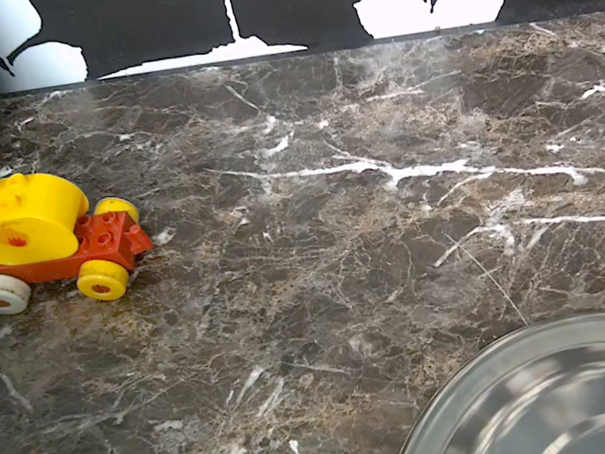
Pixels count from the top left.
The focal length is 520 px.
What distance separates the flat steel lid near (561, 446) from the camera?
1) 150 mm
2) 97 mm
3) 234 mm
3
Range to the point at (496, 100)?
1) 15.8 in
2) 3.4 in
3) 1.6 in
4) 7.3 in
1
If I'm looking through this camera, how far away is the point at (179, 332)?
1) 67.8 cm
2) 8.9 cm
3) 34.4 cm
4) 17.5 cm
3
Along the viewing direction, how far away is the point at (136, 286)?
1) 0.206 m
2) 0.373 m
2
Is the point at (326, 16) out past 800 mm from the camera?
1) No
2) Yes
1
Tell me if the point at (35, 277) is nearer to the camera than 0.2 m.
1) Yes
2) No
2
